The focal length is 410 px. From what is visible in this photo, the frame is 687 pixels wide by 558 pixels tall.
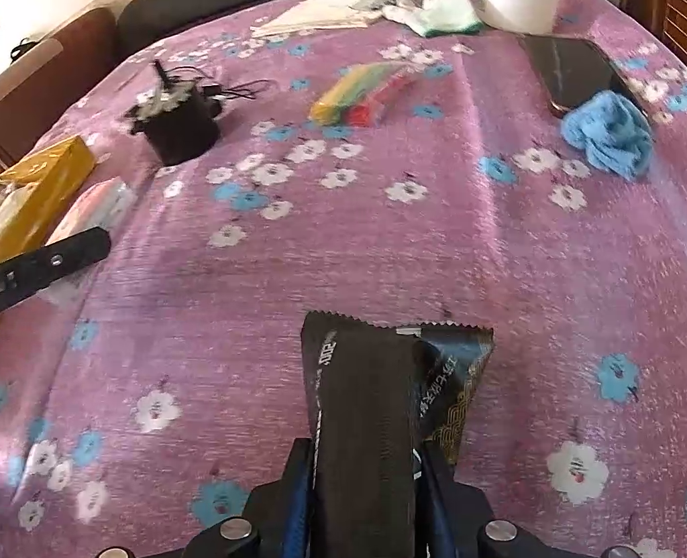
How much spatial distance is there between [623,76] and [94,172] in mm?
514

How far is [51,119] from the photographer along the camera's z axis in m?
1.26

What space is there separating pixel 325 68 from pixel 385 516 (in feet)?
1.25

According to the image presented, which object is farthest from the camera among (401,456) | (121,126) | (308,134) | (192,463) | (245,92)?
(121,126)

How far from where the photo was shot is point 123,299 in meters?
0.23

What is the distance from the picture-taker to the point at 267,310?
0.634ft

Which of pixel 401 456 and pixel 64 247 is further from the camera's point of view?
pixel 64 247

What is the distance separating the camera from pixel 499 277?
6.89 inches

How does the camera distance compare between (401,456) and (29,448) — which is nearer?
(401,456)

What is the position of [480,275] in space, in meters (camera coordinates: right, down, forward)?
(0.061, -0.002, 0.178)

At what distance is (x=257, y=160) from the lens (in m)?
0.28

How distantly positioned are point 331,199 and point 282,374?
4.28 inches

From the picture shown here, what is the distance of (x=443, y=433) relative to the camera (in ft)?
0.40

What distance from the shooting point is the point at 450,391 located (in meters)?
0.12

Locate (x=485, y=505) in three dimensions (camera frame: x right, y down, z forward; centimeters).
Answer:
(3.2, 5.1, 7.9)

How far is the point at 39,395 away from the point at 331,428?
0.21 m

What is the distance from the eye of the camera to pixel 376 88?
0.909 feet
